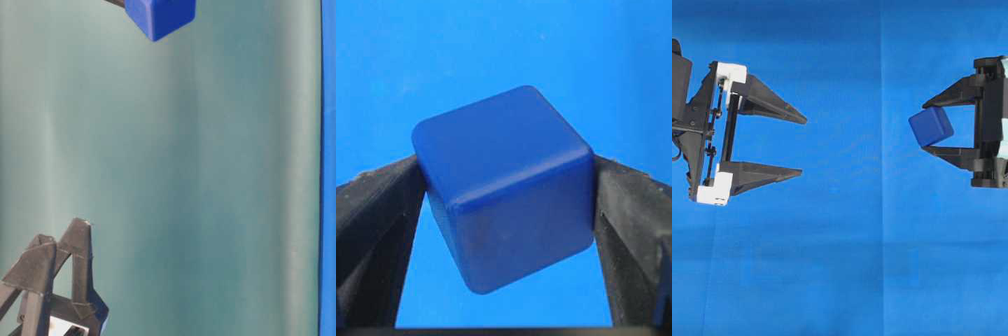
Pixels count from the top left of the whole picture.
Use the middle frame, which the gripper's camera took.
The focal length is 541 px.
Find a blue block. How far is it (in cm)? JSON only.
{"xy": [506, 187], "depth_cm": 12.6}
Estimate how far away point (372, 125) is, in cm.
39.4
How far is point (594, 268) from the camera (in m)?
0.401
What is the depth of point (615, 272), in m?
0.123
